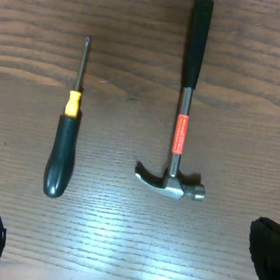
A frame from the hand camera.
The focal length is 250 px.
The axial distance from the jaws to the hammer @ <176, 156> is thirteen centimetres.
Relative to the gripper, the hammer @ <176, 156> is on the right.
